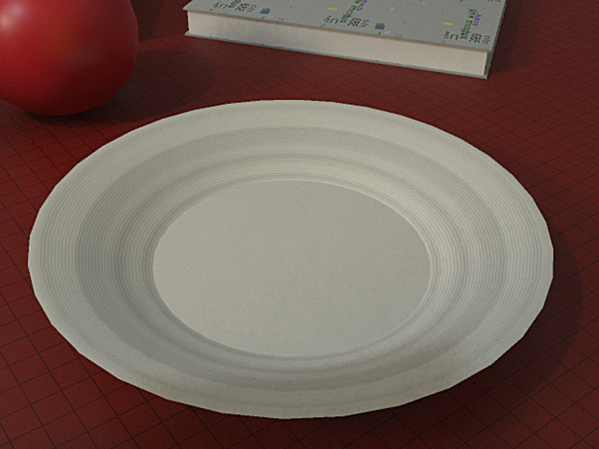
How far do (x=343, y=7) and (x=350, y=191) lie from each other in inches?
6.68

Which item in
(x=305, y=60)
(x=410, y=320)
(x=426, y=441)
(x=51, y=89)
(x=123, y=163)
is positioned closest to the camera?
(x=426, y=441)

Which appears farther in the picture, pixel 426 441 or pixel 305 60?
pixel 305 60

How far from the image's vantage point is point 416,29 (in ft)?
1.313

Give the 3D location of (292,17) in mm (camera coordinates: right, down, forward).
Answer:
(-4, -114, 411)

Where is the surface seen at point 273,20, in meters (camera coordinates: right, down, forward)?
(-0.014, -0.112, 0.408)

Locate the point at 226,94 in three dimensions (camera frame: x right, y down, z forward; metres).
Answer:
(-0.036, -0.064, 0.370)

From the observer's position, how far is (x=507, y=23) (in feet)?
1.484

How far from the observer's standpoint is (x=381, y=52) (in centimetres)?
40.1

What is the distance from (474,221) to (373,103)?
118 millimetres

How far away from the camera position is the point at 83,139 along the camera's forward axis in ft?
1.089

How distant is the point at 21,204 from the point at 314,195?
0.374 feet

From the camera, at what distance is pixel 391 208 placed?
286mm

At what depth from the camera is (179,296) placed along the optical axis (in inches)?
9.59

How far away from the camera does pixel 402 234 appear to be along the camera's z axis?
0.895 feet

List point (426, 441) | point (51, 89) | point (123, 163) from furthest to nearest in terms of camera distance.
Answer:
point (51, 89) > point (123, 163) > point (426, 441)

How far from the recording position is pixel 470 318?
224mm

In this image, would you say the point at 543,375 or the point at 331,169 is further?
the point at 331,169

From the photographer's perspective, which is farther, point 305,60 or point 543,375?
point 305,60

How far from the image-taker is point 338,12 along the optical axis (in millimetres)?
418

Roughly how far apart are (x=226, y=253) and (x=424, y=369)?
0.089 m

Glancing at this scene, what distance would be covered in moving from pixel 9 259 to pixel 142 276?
52mm

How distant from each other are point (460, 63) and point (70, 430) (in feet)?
0.904
